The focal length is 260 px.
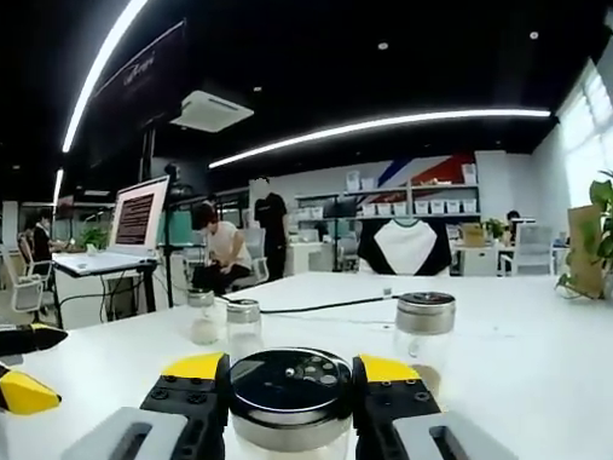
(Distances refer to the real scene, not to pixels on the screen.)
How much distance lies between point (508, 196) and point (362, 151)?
3.117m

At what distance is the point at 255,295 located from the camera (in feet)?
2.358

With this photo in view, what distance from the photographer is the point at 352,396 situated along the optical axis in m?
0.078

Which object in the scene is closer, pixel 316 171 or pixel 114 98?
pixel 114 98

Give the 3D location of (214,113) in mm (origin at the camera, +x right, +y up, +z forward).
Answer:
(-1152, 1513, 2880)

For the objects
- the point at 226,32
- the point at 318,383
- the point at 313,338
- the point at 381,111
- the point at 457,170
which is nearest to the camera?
the point at 318,383

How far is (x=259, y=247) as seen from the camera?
2822 mm

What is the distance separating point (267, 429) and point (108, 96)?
3.620 feet

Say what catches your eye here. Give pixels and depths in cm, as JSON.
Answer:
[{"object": "seasoning bottle", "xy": [291, 436], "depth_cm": 6.6}]

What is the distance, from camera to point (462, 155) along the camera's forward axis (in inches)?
159.80

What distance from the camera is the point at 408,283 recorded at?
831mm

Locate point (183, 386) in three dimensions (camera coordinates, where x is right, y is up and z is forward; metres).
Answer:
(-0.040, -0.052, 0.065)

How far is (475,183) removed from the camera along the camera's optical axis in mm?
3883

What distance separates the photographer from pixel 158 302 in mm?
1673

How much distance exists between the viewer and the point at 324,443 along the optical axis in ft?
0.232

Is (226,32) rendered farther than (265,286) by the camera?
Yes

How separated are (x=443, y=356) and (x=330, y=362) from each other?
0.146 m

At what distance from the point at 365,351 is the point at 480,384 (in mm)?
182
